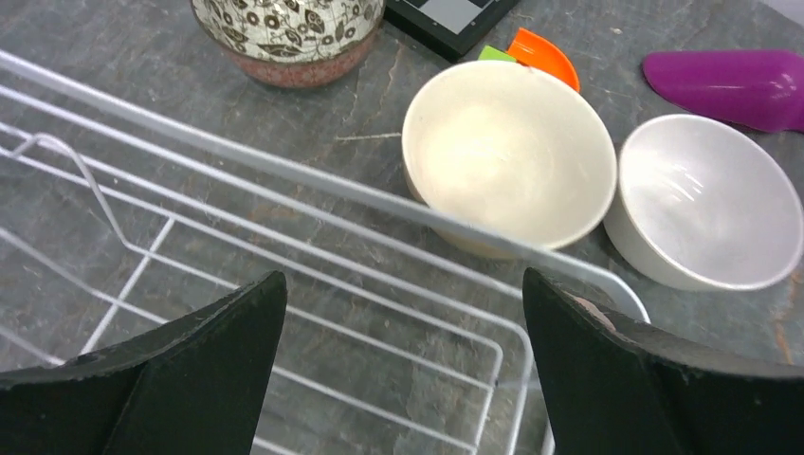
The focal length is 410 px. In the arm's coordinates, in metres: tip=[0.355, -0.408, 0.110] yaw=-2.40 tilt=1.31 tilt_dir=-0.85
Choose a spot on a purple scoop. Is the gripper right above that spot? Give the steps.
Purple scoop: at (735, 85)
Going straight down, the gripper lands at: (391, 330)
Gap right in the image ≈ 0.256 m
Gap up in the image ≈ 0.178 m
Image right, in the arm's axes = (cos(yaw), sin(yaw)) = (cos(-2.40), sin(-2.40)) = (-0.737, -0.675)
Image up, in the arm's axes = (-sin(yaw), cos(yaw)) = (0.675, -0.737)
Move = gap right · image right + gap up · image up = 0.256 · (-0.737, -0.675) + 0.178 · (0.675, -0.737) = (-0.069, -0.304) m
Target = tip + move = (0.355, -0.408) + (-0.069, -0.304) = (0.286, -0.712) m
Distance to move = √((-0.069)² + (-0.304)²) = 0.312 m
Lined up (within 0.02 m)? 0.312 ≥ 0.02, so no
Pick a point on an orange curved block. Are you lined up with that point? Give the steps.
Orange curved block: at (531, 49)
Going straight down, the gripper lands at: (391, 330)
Gap right in the image ≈ 0.104 m
Gap up in the image ≈ 0.208 m
Image right, in the arm's axes = (cos(yaw), sin(yaw)) = (cos(-2.40), sin(-2.40)) = (-0.737, -0.675)
Image up, in the arm's axes = (-sin(yaw), cos(yaw)) = (0.675, -0.737)
Move = gap right · image right + gap up · image up = 0.104 · (-0.737, -0.675) + 0.208 · (0.675, -0.737) = (0.064, -0.223) m
Target = tip + move = (0.355, -0.408) + (0.064, -0.223) = (0.419, -0.631) m
Distance to move = √(0.064² + (-0.223)²) = 0.232 m
Lined up (within 0.02 m)? 0.232 ≥ 0.02, so no
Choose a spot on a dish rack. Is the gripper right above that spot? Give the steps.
Dish rack: at (481, 381)
Going straight down, the gripper lands at: (391, 330)
Gap right in the image ≈ 0.051 m
Gap up in the image ≈ -0.028 m
Image right, in the arm's axes = (cos(yaw), sin(yaw)) = (cos(-2.40), sin(-2.40)) = (-0.737, -0.675)
Image up, in the arm's axes = (-sin(yaw), cos(yaw)) = (0.675, -0.737)
Move = gap right · image right + gap up · image up = 0.051 · (-0.737, -0.675) + (-0.028) · (0.675, -0.737) = (-0.056, -0.014) m
Target = tip + move = (0.355, -0.408) + (-0.056, -0.014) = (0.299, -0.422) m
Distance to move = √((-0.056)² + (-0.014)²) = 0.058 m
Lined up (within 0.02 m)? 0.058 ≥ 0.02, so no
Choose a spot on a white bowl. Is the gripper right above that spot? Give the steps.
White bowl: at (704, 222)
Going straight down, the gripper lands at: (391, 330)
Gap right in the image ≈ 0.211 m
Gap up in the image ≈ 0.072 m
Image right, in the arm's axes = (cos(yaw), sin(yaw)) = (cos(-2.40), sin(-2.40)) = (-0.737, -0.675)
Image up, in the arm's axes = (-sin(yaw), cos(yaw)) = (0.675, -0.737)
Move = gap right · image right + gap up · image up = 0.211 · (-0.737, -0.675) + 0.072 · (0.675, -0.737) = (-0.107, -0.195) m
Target = tip + move = (0.355, -0.408) + (-0.107, -0.195) = (0.248, -0.603) m
Distance to move = √((-0.107)² + (-0.195)²) = 0.222 m
Lined up (within 0.02 m)? 0.222 ≥ 0.02, so no
